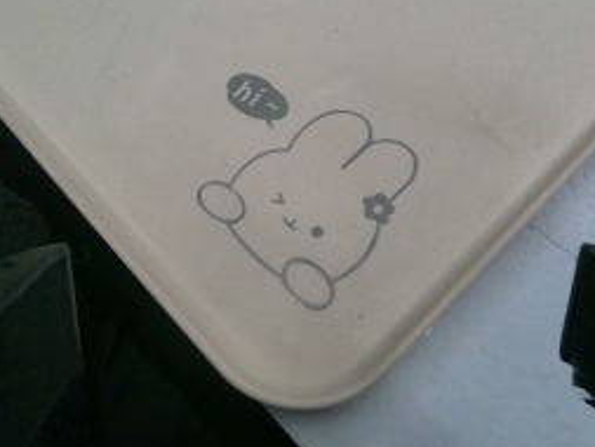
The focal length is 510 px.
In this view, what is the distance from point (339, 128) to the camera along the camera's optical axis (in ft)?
0.676

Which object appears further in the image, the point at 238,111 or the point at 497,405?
the point at 238,111

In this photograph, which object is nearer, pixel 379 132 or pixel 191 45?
pixel 379 132

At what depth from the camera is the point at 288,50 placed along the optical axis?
0.227 metres

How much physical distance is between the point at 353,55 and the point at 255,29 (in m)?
0.048

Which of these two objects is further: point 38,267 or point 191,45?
point 191,45

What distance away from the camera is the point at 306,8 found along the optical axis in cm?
23.7

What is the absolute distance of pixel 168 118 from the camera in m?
0.217

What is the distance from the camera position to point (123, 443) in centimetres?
18.0

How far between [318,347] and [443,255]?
54mm

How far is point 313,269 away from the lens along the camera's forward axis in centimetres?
18.1

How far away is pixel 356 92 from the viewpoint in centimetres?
21.3

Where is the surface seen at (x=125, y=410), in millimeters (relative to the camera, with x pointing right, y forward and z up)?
(-63, 184, -69)

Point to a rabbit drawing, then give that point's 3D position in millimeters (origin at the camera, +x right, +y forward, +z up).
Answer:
(309, 203), at (4, 193, 7)

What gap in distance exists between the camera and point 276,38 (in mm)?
231

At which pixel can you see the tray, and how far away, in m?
(163, 22), 0.243 m

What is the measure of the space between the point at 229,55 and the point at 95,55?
6.6cm

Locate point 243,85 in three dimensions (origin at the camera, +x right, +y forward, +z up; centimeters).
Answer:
(-2.4, 22.1, 5.9)

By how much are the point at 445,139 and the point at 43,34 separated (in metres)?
0.199
